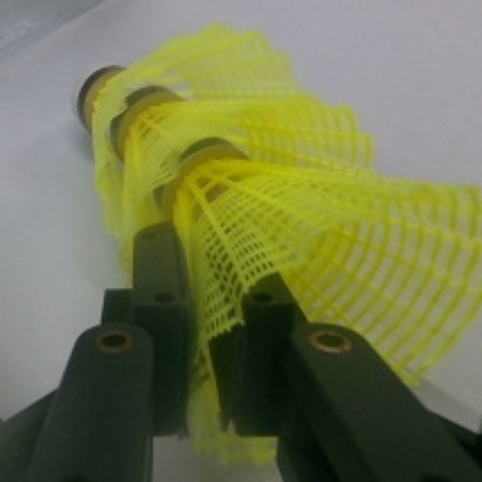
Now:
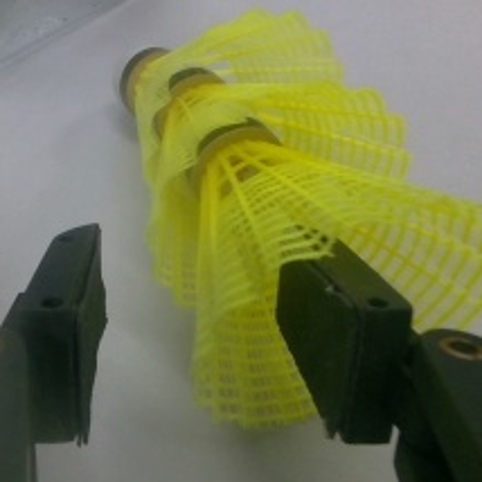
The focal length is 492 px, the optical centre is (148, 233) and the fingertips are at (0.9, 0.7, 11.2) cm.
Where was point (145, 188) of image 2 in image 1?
[95, 203]
